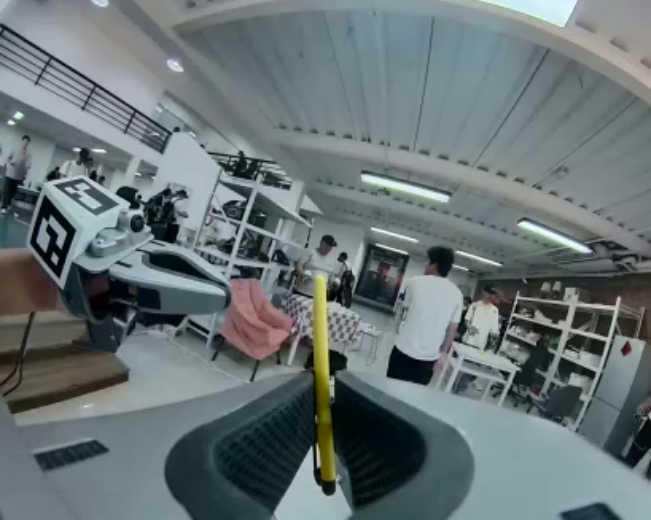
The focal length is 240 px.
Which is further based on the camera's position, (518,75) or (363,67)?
(363,67)

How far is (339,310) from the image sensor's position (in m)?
3.43

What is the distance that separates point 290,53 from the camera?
2.04 meters

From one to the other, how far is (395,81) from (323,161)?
2710 mm

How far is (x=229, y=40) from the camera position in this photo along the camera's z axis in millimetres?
1898

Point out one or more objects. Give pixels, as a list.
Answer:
- yellow stick [322,353]

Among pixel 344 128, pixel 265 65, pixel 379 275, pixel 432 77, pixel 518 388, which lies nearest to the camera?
pixel 432 77

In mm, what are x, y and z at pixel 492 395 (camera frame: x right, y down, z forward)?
(3371, 2750, 3958)

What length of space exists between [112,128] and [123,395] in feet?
32.74

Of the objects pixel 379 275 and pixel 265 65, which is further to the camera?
pixel 379 275

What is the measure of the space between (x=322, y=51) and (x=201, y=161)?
8.79 metres

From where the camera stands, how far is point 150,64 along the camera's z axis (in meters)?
5.91

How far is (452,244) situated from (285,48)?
6.74 metres

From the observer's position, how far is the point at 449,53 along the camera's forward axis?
1.50 meters

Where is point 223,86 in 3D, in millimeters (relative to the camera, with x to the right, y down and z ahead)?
(-1335, -2275, 2595)

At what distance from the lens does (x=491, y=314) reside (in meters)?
3.47

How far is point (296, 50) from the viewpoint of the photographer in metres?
1.98

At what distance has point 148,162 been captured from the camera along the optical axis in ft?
27.89
